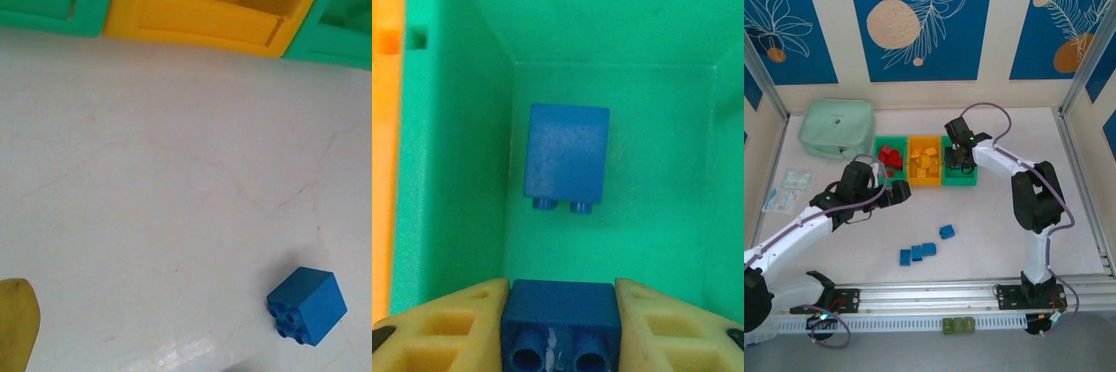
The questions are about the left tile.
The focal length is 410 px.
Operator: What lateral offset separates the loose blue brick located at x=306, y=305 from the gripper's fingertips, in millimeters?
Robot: 43 right
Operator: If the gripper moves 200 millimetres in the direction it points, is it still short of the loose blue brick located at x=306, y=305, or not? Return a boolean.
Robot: false
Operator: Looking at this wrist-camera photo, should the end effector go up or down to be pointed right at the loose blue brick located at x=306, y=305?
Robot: down
